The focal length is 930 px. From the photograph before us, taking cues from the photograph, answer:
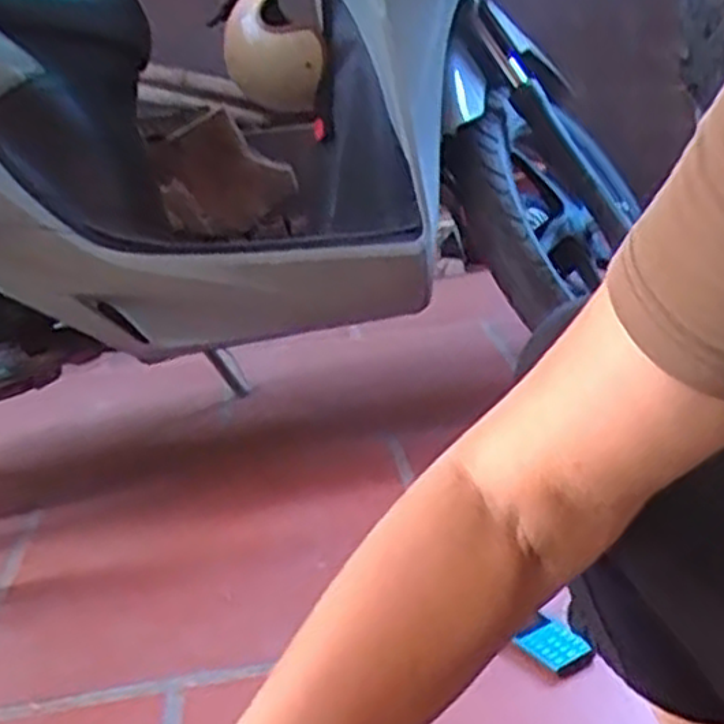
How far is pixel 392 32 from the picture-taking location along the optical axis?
1224 millimetres

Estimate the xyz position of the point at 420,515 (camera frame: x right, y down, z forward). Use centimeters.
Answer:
(2.3, 6.1, 37.2)

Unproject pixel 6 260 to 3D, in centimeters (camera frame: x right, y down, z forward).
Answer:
(-41.7, -11.9, 110.1)

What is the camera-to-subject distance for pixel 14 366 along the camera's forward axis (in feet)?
3.91

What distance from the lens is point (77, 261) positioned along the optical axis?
1125 mm

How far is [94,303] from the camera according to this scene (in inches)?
45.51

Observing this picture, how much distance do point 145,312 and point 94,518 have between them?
1.062ft

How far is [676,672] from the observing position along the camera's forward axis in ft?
1.60

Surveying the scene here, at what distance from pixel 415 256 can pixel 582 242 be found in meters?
0.37

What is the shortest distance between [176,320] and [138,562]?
12.16 inches

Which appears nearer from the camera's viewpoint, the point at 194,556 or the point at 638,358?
the point at 638,358

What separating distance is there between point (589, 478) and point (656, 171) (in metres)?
2.48

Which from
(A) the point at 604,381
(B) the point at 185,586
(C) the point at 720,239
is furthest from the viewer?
(B) the point at 185,586

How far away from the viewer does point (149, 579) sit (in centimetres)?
115.2

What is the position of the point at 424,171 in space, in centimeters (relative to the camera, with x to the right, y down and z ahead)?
(8.5, -25.9, 125.6)

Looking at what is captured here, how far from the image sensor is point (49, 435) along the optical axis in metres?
1.63

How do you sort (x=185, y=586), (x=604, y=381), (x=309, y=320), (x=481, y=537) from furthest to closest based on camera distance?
(x=309, y=320)
(x=185, y=586)
(x=481, y=537)
(x=604, y=381)

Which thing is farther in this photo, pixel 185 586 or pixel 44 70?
pixel 44 70

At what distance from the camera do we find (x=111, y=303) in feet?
3.81

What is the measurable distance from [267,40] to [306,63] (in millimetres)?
65

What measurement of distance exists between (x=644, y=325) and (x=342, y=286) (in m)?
0.93

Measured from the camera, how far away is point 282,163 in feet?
7.43
